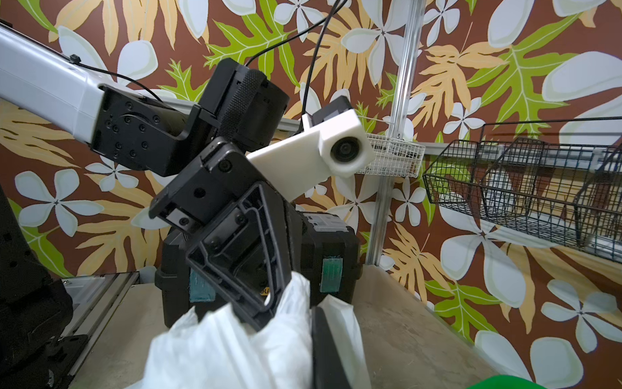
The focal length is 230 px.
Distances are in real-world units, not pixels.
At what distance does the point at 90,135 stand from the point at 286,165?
0.610 ft

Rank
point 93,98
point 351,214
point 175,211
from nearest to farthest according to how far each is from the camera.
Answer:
point 175,211 → point 93,98 → point 351,214

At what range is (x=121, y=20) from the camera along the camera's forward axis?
46.1cm

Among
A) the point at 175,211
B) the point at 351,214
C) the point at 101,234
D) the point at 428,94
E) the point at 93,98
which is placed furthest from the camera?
the point at 351,214

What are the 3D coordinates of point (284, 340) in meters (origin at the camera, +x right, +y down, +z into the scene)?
(-0.009, 0.044, 0.073)

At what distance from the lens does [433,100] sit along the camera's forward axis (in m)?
0.643

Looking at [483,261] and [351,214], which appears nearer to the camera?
[483,261]

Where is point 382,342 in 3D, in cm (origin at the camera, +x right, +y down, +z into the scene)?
(14.7, 28.4, 47.3)

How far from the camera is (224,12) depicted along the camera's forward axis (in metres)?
0.523

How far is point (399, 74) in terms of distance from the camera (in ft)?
2.377

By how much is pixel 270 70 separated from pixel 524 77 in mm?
549

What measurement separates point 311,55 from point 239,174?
1.950 feet

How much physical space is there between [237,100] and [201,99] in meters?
0.038

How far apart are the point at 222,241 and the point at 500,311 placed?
1.981ft

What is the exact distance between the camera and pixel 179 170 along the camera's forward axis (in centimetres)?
21.8

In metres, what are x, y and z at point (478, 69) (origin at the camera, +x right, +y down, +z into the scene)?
(0.388, -0.271, 0.531)

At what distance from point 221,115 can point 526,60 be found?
0.583m

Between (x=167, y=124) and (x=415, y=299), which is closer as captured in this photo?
(x=167, y=124)

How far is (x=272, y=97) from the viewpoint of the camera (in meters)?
0.208

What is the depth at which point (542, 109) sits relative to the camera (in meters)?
0.424

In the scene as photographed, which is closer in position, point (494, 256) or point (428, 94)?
point (494, 256)

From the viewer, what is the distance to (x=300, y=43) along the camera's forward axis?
60.0 cm

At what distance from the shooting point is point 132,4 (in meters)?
0.461
